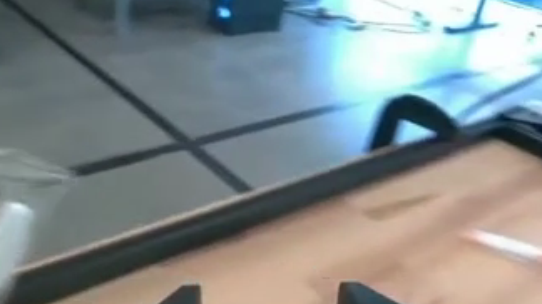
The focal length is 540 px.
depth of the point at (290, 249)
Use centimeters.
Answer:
roughly 44.5 centimeters
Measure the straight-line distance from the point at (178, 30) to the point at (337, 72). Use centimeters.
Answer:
roughly 110.2 centimeters
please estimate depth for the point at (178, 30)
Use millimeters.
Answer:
roughly 3647 millimeters
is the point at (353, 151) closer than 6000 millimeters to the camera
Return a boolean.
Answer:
true
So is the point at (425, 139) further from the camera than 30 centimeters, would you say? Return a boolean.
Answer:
true
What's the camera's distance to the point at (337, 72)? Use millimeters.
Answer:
roughly 3346 millimeters
